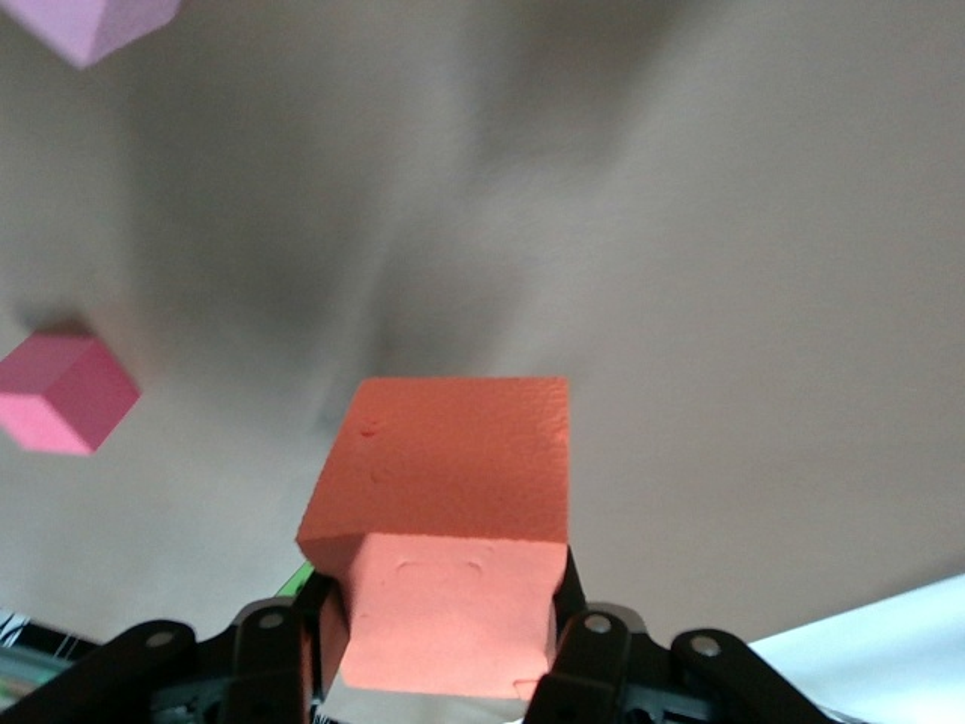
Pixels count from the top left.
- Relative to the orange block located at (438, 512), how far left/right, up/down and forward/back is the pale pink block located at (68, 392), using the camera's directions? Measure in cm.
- 26.3 cm left, 1.5 cm up and 25.1 cm forward.
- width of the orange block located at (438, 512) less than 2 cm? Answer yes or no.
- No.
